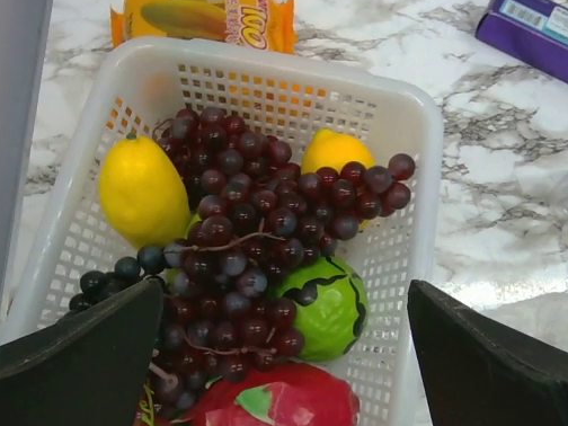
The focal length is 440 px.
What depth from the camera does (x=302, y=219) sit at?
30.8 cm

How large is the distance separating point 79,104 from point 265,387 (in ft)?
1.12

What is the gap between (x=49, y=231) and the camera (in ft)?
1.01

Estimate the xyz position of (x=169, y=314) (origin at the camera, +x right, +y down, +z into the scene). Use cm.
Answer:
(-7.9, 7.0, 30.4)

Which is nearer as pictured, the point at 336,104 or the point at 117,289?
the point at 117,289

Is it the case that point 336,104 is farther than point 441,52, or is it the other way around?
point 441,52

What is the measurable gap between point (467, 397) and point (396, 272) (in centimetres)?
22.5

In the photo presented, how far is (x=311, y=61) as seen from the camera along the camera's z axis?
0.35 m

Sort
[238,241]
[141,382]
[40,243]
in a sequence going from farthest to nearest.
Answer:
[40,243], [238,241], [141,382]

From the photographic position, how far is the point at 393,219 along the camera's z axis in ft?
1.13

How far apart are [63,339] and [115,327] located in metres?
0.02

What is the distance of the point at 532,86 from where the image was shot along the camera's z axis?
1.516ft

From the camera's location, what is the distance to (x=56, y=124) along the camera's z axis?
1.473 feet

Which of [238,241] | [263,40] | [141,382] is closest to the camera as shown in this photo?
[141,382]

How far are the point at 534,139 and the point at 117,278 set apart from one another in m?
0.41

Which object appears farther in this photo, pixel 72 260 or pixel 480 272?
pixel 480 272

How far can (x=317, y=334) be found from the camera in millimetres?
305

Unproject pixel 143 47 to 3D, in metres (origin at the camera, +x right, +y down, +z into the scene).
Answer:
(-0.108, -0.127, 0.349)

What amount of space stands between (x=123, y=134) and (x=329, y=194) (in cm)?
17.5

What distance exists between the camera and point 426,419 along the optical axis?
0.36 m

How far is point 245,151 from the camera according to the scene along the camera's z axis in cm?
36.0

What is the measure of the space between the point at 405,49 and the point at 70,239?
0.38 meters

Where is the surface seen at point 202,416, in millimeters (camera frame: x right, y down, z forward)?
(-54, 135, 288)
